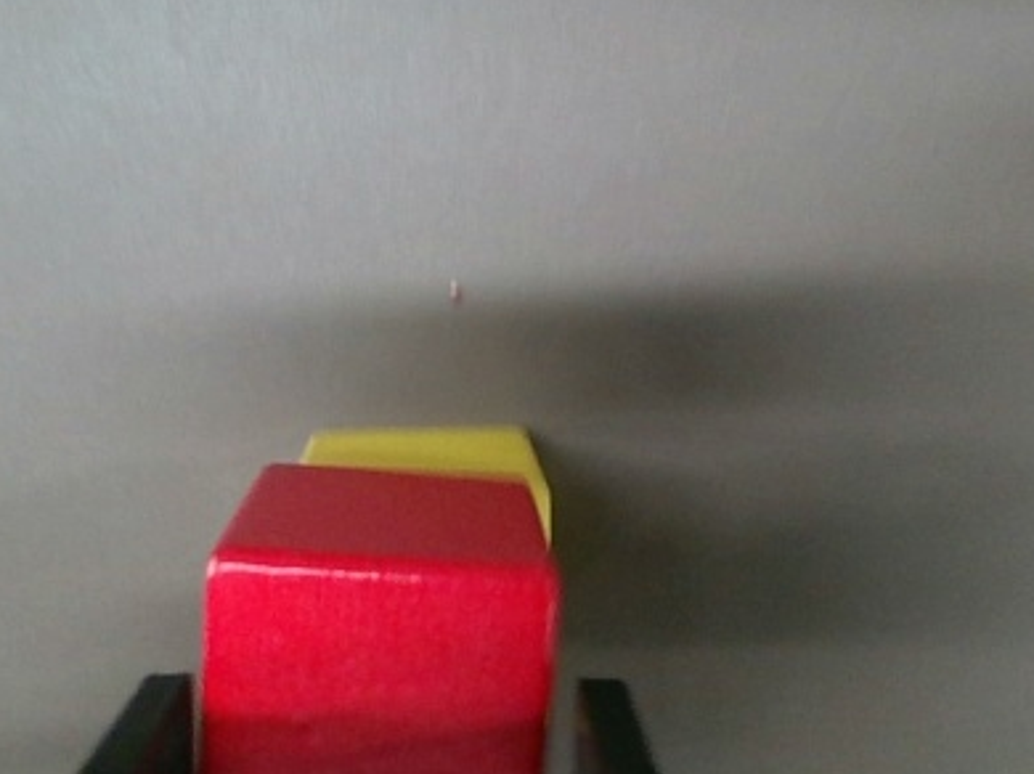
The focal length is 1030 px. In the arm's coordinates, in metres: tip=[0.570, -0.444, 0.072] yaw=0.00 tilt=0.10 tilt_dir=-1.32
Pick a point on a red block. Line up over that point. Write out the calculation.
Red block: pixel (380, 685)
Where the gripper would land: (383, 728)
Offset right in the picture ≈ 0.001 m
Offset up in the picture ≈ 0.015 m
Picture right, in the arm's axes = (cos(yaw), sin(yaw)) = (cos(0.00), sin(0.00)) = (1.000, 0.000)
Picture up, in the arm's axes = (-sin(yaw), cos(yaw)) = (0.000, 1.000)
Move = offset right × picture right + offset up × picture up = 0.001 × (1.000, 0.000) + 0.015 × (0.000, 1.000) = (0.001, 0.015) m
Goal = tip + move = (0.570, -0.444) + (0.001, 0.015) = (0.571, -0.429) m
Length of the move = √(0.001² + 0.015²) = 0.015 m
Already lined up (within 0.02 m)? 0.015 < 0.02, so yes
